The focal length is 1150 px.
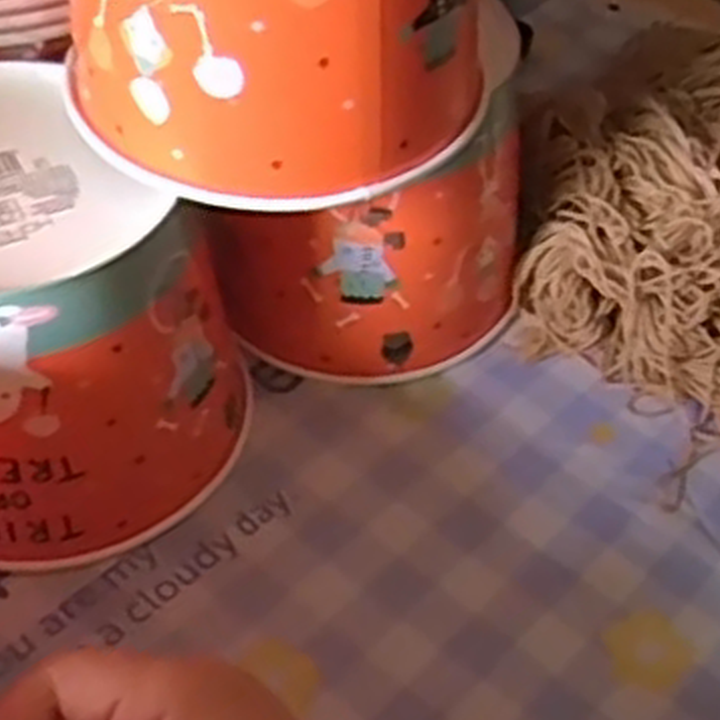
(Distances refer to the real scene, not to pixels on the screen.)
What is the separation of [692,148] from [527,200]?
3.42 inches

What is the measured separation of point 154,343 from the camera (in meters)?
0.437

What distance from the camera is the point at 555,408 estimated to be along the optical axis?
0.542 m

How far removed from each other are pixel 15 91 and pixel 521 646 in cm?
29.7

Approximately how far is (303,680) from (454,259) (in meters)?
0.195

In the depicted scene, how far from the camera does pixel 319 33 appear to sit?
1.244ft

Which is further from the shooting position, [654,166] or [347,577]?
[654,166]

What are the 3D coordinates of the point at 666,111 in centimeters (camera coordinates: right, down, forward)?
(15.7, -12.7, 58.4)

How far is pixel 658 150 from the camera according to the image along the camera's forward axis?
1.854 feet

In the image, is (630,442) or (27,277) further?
(630,442)

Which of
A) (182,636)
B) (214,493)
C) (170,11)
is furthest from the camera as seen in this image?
(214,493)

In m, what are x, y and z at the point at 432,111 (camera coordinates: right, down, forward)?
(0.027, -0.091, 0.426)

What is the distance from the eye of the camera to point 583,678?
446 mm

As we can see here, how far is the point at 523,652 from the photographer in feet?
1.484

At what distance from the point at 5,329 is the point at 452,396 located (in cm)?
22.1

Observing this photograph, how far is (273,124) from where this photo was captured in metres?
0.399

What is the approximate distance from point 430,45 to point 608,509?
21.8cm

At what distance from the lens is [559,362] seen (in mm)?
559

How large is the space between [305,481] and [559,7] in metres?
0.421

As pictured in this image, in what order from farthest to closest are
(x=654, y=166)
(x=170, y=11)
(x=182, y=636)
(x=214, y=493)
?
(x=654, y=166) → (x=214, y=493) → (x=182, y=636) → (x=170, y=11)

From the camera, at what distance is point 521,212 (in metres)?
0.573

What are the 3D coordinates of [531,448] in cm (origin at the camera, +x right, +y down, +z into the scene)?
(7.9, 4.1, 52.4)

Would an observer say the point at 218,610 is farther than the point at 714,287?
No
